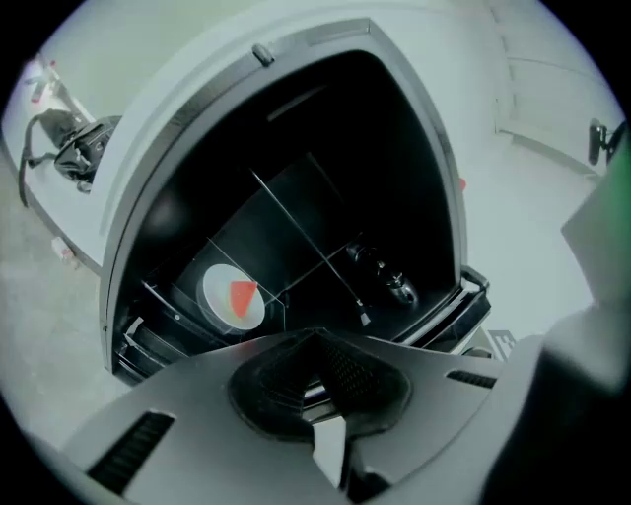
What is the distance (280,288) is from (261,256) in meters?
0.132

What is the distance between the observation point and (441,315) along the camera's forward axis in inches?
7.34

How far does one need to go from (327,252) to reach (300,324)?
0.235 meters

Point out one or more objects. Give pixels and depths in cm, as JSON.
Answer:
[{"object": "red watermelon", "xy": [242, 295], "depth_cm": 26.6}]

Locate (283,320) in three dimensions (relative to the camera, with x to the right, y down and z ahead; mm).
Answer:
(-96, 189, 408)

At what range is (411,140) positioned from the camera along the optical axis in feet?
0.369

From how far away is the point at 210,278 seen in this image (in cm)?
24.1

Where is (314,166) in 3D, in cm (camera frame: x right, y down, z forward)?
(-0.6, -23.6, 36.2)

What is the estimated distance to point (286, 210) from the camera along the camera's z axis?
40.0cm

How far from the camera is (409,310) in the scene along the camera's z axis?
0.222 metres

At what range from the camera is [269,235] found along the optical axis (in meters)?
0.420

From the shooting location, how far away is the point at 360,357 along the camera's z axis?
2.58 inches

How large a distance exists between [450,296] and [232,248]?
0.521m

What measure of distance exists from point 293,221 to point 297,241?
6.2 cm

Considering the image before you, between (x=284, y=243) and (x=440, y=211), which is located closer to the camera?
(x=440, y=211)

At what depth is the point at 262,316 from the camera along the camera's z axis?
1.021 ft

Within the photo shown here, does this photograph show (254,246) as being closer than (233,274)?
No

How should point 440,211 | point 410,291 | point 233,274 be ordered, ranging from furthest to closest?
point 233,274, point 410,291, point 440,211
